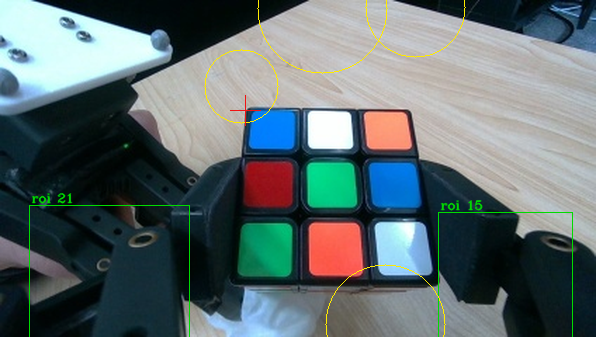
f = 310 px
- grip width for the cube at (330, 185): 4.8 cm
